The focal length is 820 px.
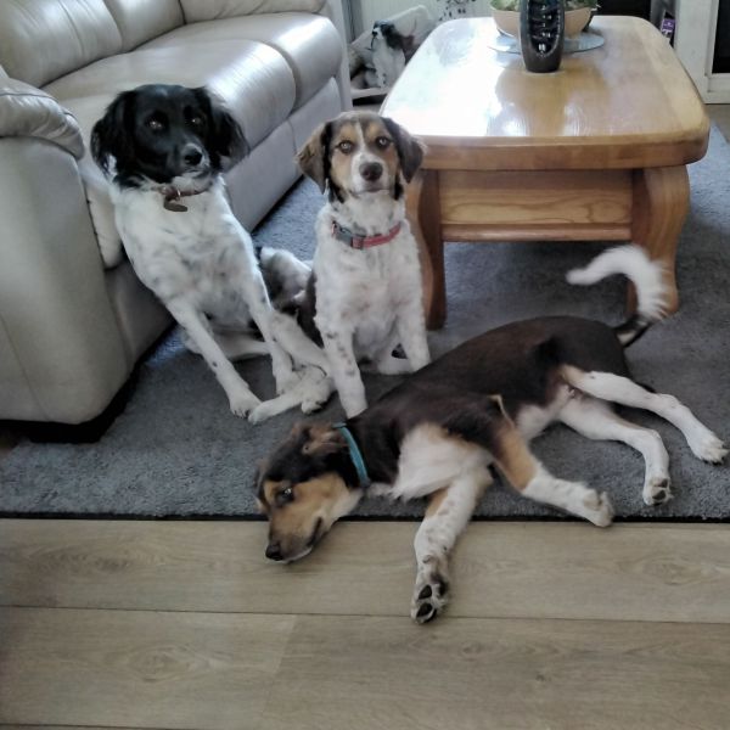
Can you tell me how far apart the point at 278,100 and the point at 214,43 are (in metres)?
0.36

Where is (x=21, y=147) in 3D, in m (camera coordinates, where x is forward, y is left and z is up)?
(1.69, 0.71, 0.45)

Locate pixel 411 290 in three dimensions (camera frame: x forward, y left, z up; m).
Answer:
(1.92, -0.11, 0.18)

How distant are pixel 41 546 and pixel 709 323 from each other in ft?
5.62

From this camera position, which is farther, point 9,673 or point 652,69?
point 652,69

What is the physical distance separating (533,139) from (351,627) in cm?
118

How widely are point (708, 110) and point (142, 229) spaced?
2924mm

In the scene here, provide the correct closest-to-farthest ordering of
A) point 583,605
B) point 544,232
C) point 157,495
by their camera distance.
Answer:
point 583,605 < point 157,495 < point 544,232

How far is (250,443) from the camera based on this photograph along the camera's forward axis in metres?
1.92

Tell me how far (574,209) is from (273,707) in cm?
142

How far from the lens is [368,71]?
4.52 m

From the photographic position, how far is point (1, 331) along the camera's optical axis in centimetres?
184

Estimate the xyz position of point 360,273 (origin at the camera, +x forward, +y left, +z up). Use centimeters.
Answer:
(186, 1, 21)

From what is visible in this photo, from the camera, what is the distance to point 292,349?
2121mm

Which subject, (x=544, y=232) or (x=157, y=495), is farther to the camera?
(x=544, y=232)

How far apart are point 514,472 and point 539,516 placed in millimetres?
103

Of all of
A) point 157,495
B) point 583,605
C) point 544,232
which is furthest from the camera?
point 544,232

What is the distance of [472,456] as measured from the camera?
162 centimetres

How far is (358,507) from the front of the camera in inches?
65.7

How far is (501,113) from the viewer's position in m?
2.10

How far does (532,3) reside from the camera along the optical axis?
2.29m

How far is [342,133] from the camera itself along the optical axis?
1.80m
